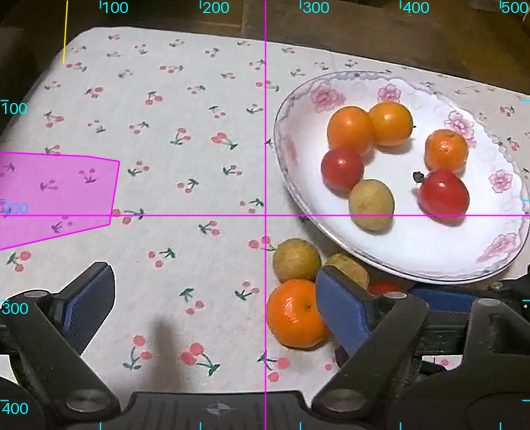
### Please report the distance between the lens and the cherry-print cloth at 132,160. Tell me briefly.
Its depth is about 0.266 meters.

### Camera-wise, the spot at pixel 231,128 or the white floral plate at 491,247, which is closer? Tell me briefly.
Should be the white floral plate at 491,247.

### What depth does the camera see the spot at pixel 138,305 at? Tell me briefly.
0.209 meters, roughly.

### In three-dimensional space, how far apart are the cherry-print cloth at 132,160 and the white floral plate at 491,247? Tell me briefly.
Estimated: 0.235 meters.

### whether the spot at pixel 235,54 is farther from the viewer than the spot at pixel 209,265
Yes.

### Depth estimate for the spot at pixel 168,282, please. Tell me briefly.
Its depth is about 0.221 meters.

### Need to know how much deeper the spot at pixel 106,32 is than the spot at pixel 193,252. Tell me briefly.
0.122 meters behind.

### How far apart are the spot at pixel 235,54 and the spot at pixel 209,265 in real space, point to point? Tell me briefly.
About 0.209 meters, straight-line.

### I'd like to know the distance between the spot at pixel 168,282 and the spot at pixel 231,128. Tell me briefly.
Around 0.129 meters, point to point.

